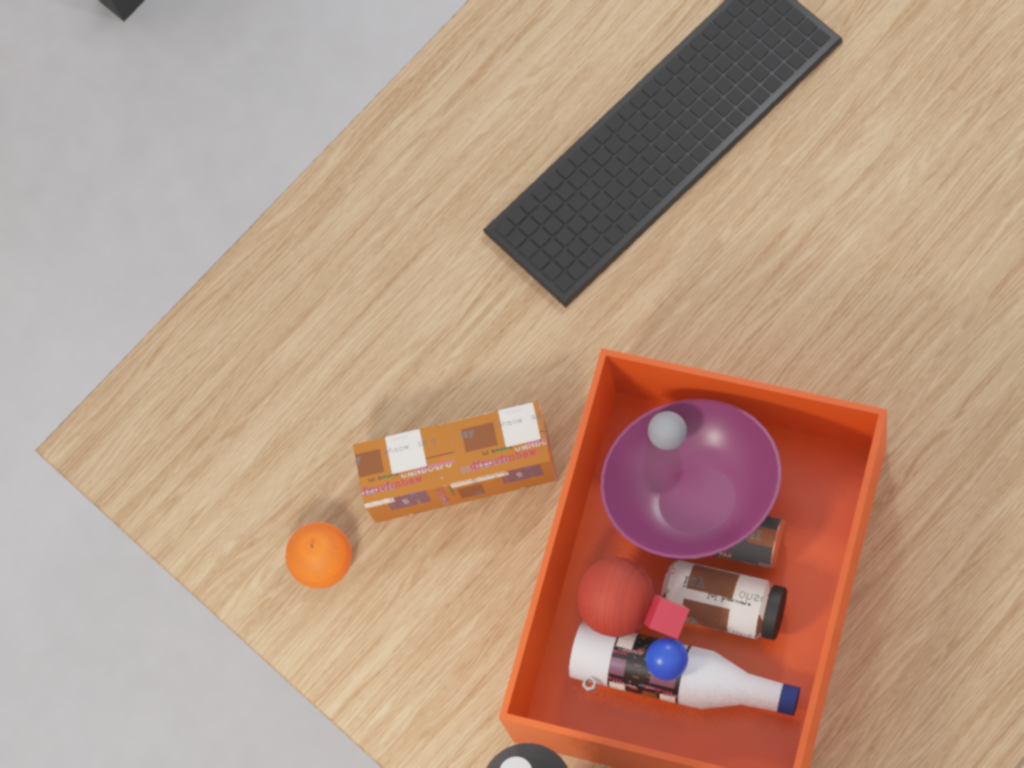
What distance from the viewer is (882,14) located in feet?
9.61

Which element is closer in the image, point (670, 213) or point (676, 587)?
point (676, 587)

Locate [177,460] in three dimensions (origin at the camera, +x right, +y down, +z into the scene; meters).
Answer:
(-0.365, 0.083, 2.863)

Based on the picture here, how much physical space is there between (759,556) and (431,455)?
358 mm

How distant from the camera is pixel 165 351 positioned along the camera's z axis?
2.91 m

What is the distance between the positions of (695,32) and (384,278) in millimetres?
444

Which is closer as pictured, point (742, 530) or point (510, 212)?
point (742, 530)

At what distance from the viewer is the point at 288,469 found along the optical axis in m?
2.84

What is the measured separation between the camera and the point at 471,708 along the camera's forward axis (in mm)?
2729

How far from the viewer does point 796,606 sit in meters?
2.72

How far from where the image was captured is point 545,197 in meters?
2.89

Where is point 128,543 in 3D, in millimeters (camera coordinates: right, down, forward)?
(-557, 232, 3813)

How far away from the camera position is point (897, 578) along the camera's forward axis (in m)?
2.72

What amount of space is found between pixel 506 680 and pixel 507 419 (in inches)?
10.73

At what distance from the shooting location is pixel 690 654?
8.723ft

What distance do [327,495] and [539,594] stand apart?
0.31m
